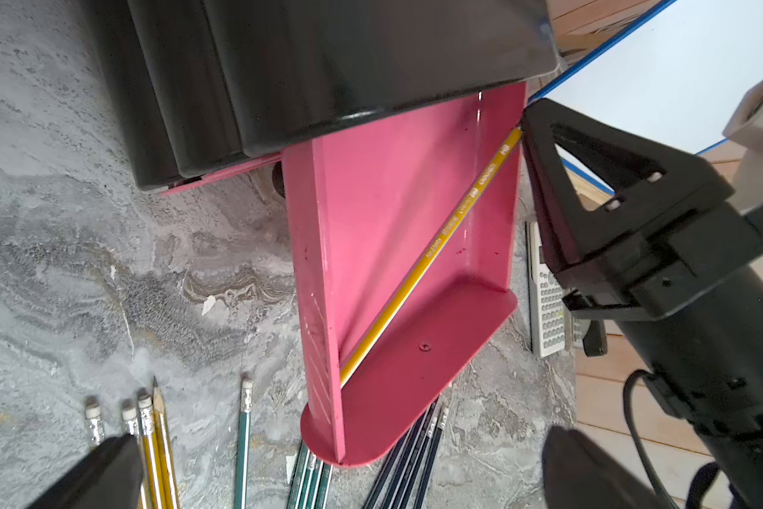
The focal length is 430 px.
Q: For alignment with the yellow pencil near (x=418, y=271), is a rightward move of the end effector required? True or false?
A: True.
Q: what's the forward distance to the yellow pencil near (x=418, y=271) from the fingertips along the approach axis
Reply in plain English.
A: 12.7 centimeters more.
